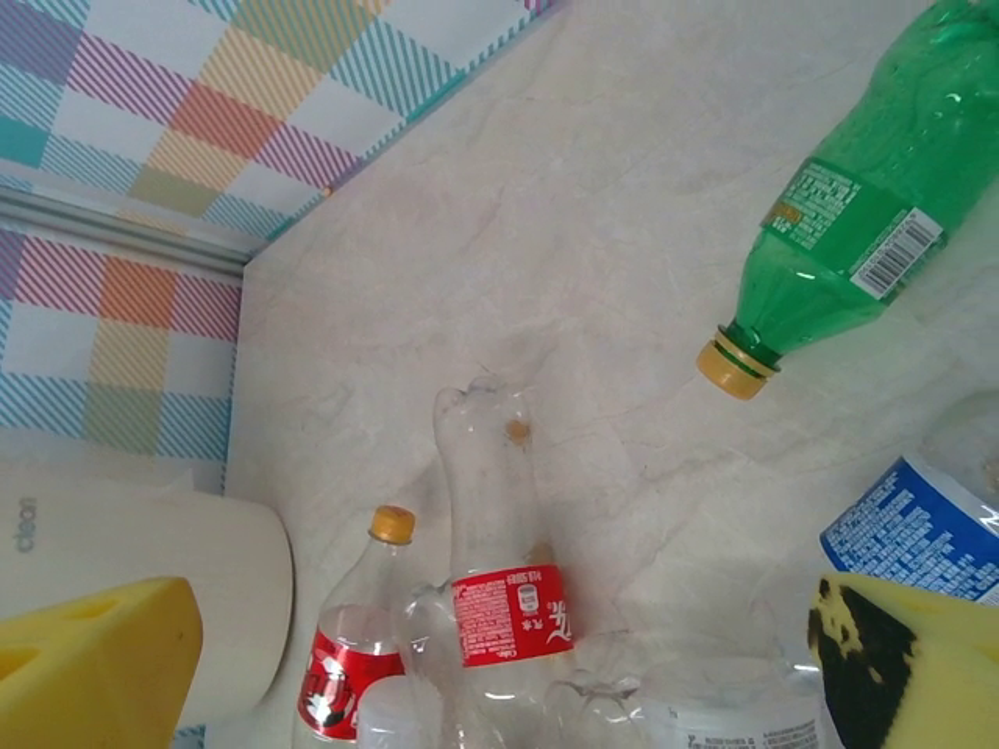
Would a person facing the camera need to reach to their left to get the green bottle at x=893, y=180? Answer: Yes.
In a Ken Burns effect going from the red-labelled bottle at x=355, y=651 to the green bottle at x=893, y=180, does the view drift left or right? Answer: Right.
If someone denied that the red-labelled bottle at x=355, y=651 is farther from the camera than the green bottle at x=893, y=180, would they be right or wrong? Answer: Wrong.
